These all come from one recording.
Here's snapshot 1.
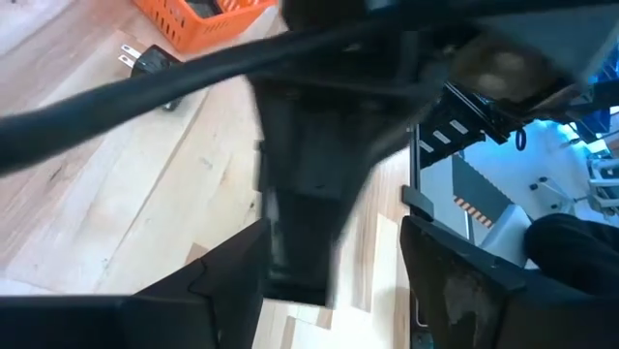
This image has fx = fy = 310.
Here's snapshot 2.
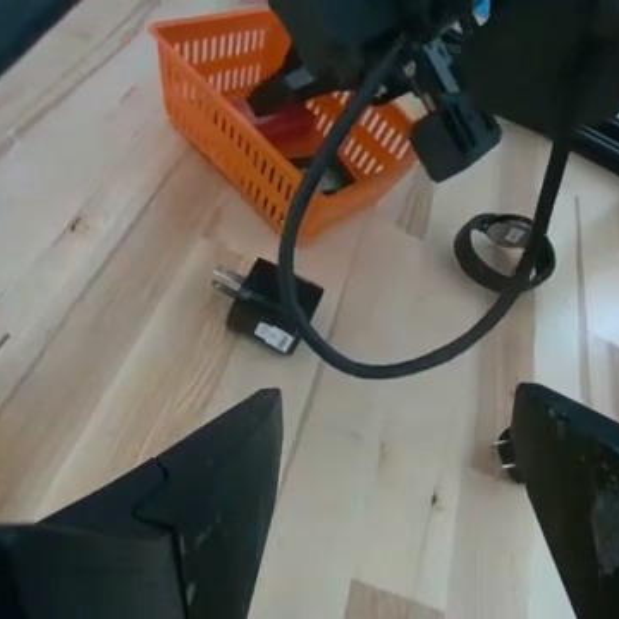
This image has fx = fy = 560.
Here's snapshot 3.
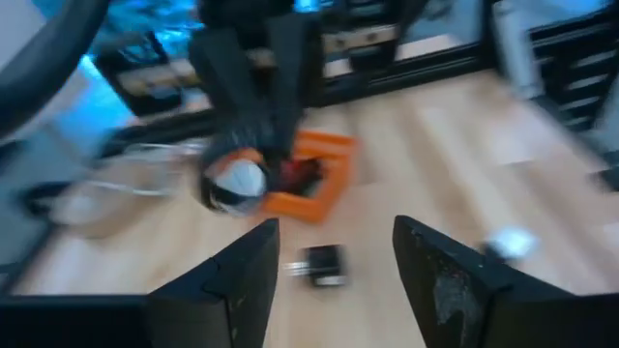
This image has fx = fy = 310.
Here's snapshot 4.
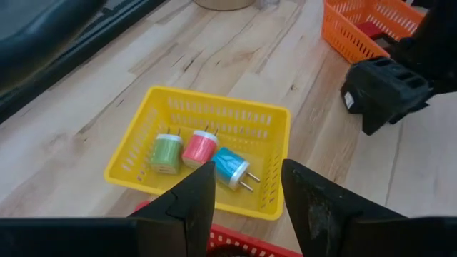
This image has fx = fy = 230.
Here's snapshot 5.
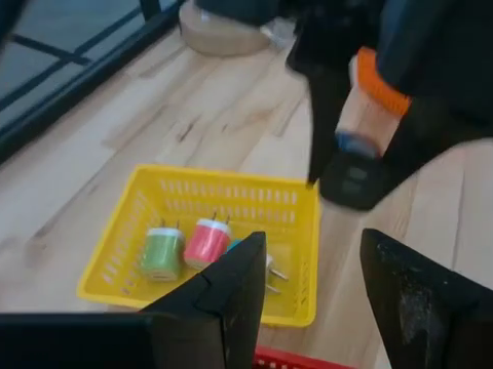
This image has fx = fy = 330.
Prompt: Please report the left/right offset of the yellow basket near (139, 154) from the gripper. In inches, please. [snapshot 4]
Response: Left: 4.0 inches

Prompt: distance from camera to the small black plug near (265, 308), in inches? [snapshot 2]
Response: 10.7 inches

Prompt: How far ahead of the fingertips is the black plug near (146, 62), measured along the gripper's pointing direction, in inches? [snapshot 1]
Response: 6.0 inches

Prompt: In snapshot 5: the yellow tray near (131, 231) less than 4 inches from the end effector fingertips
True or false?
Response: False

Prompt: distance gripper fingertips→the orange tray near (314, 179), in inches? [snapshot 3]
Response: 11.7 inches

